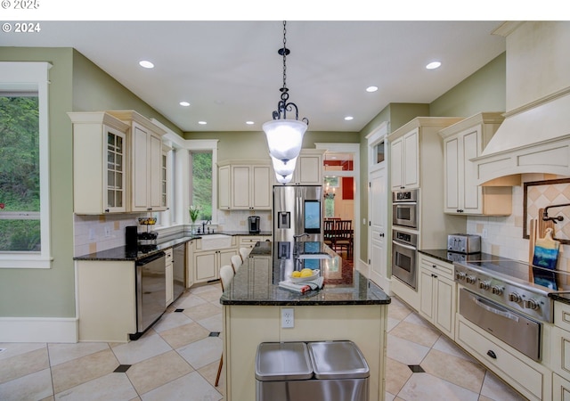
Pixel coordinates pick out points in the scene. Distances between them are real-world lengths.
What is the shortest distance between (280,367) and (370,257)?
4072 millimetres

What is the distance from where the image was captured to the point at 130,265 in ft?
9.00

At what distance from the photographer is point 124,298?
9.00 feet

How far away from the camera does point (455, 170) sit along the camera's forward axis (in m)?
3.07

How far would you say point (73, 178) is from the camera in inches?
106

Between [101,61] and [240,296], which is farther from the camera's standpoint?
[101,61]

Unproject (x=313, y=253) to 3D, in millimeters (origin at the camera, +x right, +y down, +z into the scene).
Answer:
(313, 591, 2932)

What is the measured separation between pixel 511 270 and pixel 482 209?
26.7 inches

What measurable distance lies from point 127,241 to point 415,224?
3729 millimetres

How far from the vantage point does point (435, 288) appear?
293 cm

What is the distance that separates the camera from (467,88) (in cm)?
325

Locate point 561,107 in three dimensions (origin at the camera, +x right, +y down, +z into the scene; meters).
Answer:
(1.93, -0.65, 1.83)

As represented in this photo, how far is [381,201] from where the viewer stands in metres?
4.55

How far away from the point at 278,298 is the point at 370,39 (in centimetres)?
246

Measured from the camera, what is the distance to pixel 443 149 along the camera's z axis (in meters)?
3.29

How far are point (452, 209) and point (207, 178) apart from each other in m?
4.60

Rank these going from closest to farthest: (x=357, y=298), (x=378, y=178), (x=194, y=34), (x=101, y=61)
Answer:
(x=357, y=298) → (x=194, y=34) → (x=101, y=61) → (x=378, y=178)

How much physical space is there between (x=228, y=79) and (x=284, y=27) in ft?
4.15

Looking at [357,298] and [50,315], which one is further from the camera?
[50,315]

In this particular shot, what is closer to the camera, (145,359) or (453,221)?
(145,359)

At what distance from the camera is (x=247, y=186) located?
5.33 metres

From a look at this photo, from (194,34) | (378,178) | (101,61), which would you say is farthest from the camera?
(378,178)

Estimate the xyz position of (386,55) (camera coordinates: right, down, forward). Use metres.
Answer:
(1.08, -1.53, 2.78)
